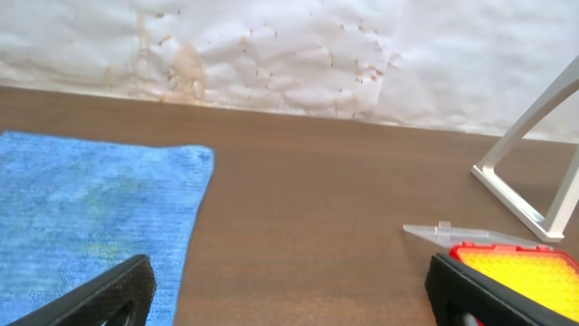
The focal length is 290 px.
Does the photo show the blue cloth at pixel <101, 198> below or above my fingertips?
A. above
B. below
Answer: A.
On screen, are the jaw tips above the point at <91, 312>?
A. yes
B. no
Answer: A.
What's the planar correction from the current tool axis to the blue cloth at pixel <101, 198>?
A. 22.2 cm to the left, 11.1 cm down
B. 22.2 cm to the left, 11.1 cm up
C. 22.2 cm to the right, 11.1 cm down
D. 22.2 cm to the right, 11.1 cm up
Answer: A.
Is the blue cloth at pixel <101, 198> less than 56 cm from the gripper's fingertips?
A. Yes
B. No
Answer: A.
